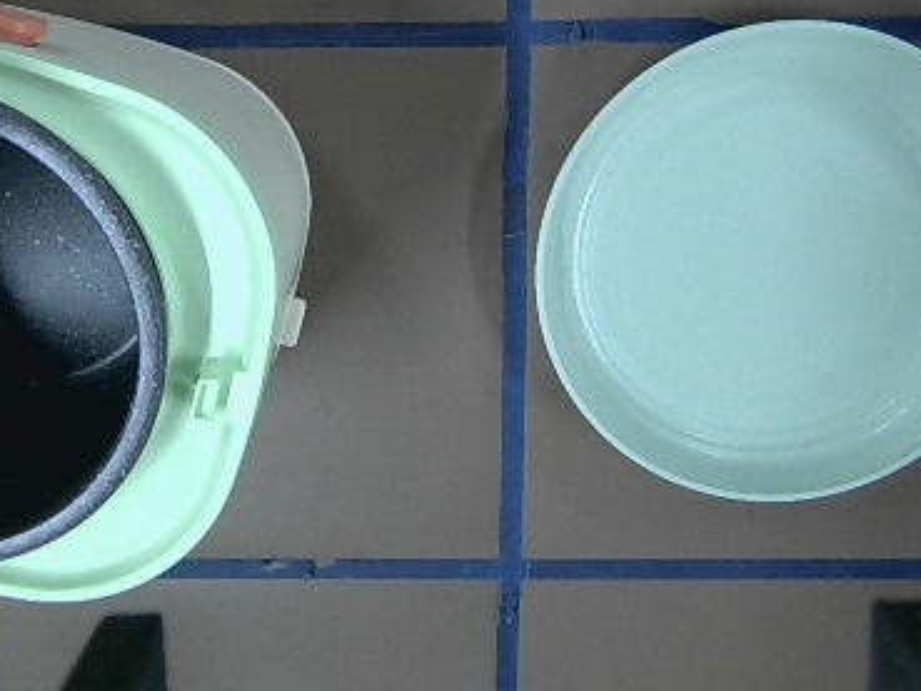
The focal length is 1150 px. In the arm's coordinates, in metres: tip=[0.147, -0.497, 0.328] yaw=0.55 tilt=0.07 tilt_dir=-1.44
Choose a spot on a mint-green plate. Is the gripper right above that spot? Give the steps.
Mint-green plate: pixel (787, 250)
Going straight down, the gripper lands at: (478, 224)
Offset right in the picture ≈ 0.129 m
Offset up in the picture ≈ -0.011 m
Picture right, in the arm's axes = (cos(yaw), sin(yaw)) = (cos(0.55), sin(0.55)) = (0.853, 0.523)
Picture up, in the arm's axes = (-sin(yaw), cos(yaw)) = (-0.523, 0.853)
Move = offset right * picture right + offset up * picture up = 0.129 * (0.853, 0.523) + (-0.011) * (-0.523, 0.853) = (0.116, 0.058) m
Goal = tip + move = (0.147, -0.497) + (0.116, 0.058) = (0.263, -0.439) m
Length of the move = sqrt(0.116^2 + 0.058^2) = 0.130 m
Lined up (within 0.02 m)? 0.130 >= 0.02, so no
